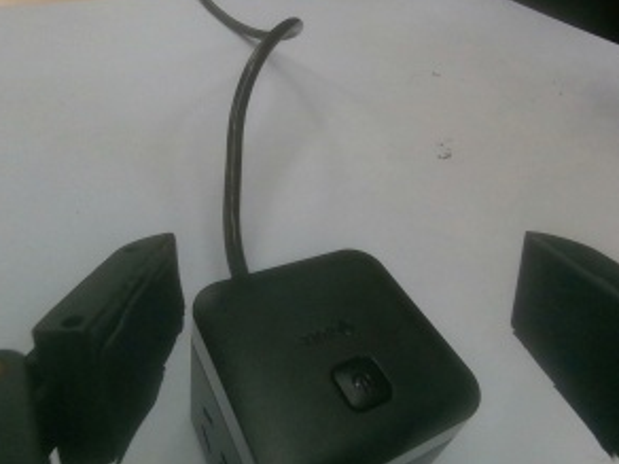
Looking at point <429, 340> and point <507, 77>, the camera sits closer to point <429, 340>.
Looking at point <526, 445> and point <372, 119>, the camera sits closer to point <526, 445>.
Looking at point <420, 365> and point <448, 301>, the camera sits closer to point <420, 365>.
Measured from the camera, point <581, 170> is 33.6 cm away.
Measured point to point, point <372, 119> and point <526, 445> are 22.7 cm apart.
